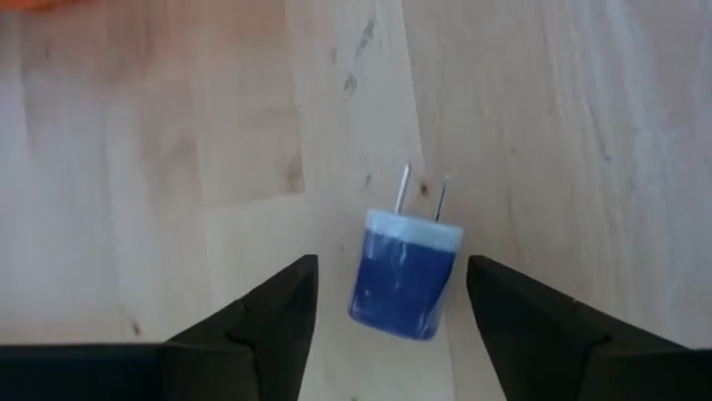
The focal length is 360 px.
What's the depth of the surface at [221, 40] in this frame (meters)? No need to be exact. roughly 0.15 m
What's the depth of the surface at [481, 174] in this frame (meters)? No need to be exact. roughly 0.13 m
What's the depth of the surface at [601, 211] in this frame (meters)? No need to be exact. roughly 0.12 m
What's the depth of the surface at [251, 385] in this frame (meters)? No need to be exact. roughly 0.06 m
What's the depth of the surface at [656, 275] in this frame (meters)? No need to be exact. roughly 0.11 m
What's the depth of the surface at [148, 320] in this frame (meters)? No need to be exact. roughly 0.16 m
